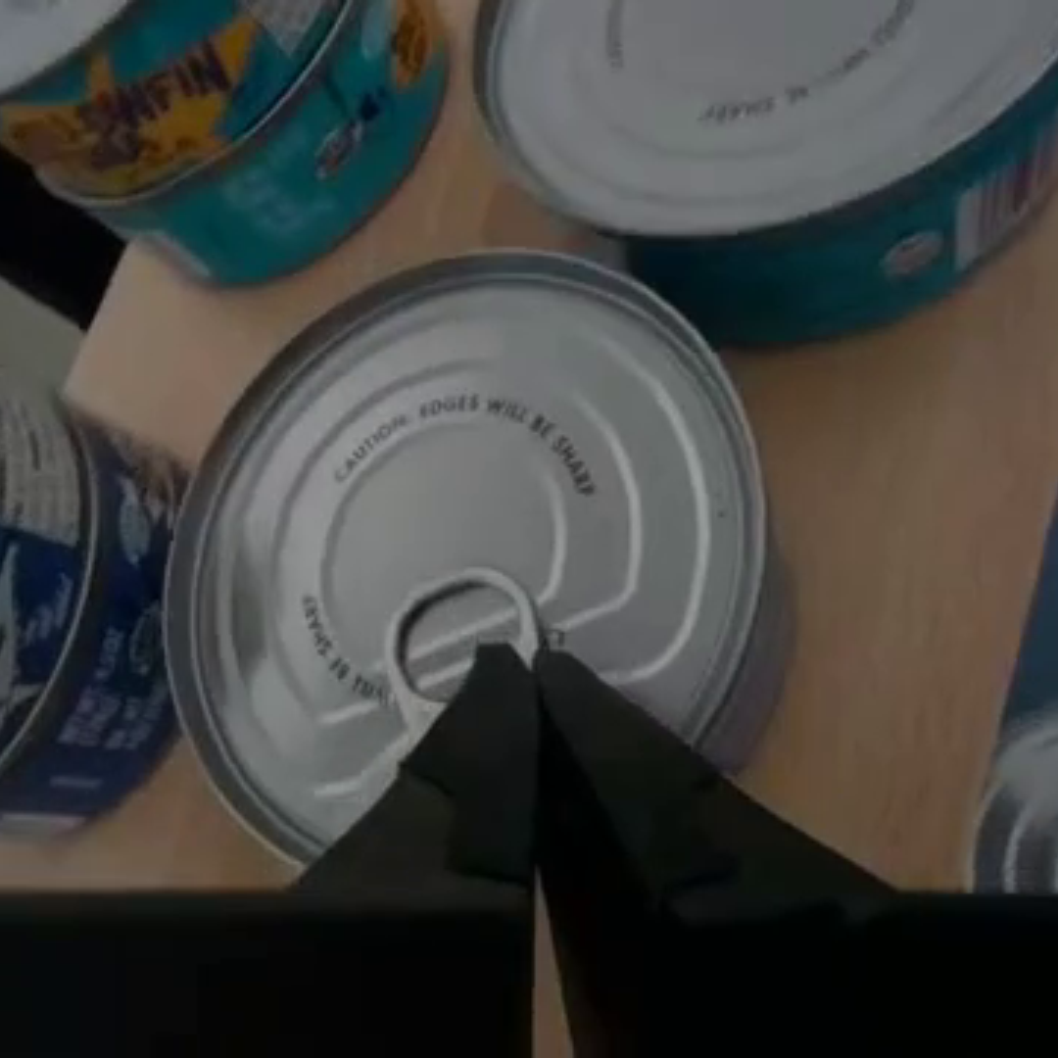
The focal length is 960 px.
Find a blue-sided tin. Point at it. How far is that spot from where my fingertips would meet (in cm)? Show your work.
Where the fingertips would meet: at (550, 703), depth ≈ 11.0 cm
Blue-sided tin: at (257, 210), depth ≈ 17.5 cm
Forward = object depth - fingertip depth = 17.5 - 11.0 = 6.5 cm
Right of the fingertips ≈ -4.8 cm
Down from the fingertips ≈ -7.9 cm
Straight-line distance = √(forward² + right² + down²) = √(6.5² + (-4.8)² + (-7.9)²) = 11.3 cm
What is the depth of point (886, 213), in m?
0.11
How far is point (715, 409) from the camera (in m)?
0.11
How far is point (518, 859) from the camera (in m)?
0.06
